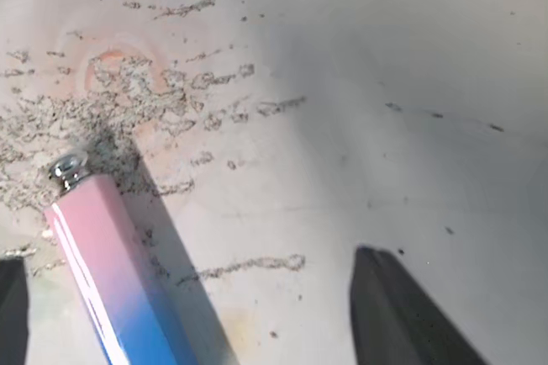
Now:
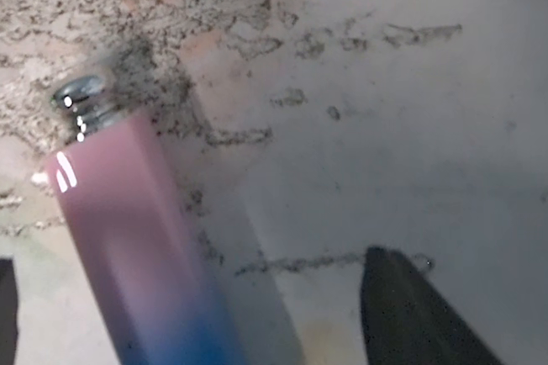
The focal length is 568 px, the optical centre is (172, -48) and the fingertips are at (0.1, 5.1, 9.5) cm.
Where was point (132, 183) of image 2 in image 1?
[100, 219]
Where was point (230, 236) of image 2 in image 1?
[172, 258]
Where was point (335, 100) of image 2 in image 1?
[232, 156]
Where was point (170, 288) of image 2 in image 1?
[131, 292]
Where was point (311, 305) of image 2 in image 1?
[228, 300]
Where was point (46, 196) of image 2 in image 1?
[52, 245]
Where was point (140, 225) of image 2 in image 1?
[108, 248]
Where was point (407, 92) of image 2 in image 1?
[276, 144]
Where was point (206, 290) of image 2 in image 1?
[158, 297]
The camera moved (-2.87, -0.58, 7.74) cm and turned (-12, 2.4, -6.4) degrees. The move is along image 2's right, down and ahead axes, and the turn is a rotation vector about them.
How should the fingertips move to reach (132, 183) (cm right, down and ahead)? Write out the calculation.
In image 1: (100, 219)
Lens distortion: small, but non-square pixels can throw off triangulation
Depth by eye ≈ 10.9 cm
Right of the camera ≈ -0.8 cm
Down from the camera ≈ 4.1 cm
Offset = (right, down, depth) − fingertips = (-0.8, 4.1, 10.9) − (0.1, 5.1, 9.5) = (-0.9, -1.0, 1.4) cm
If I closed now, would that point be between the fingertips? no
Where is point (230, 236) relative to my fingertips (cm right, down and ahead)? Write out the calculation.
In image 1: (172, 258)
Lens distortion: small, but non-square pixels can throw off triangulation
Depth by eye ≈ 12.3 cm
Right of the camera ≈ 1.2 cm
Down from the camera ≈ 5.7 cm
Offset = (right, down, depth) − fingertips = (1.2, 5.7, 12.3) − (0.1, 5.1, 9.5) = (1.1, 0.6, 2.8) cm
If I closed now, would that point be between the fingertips? no
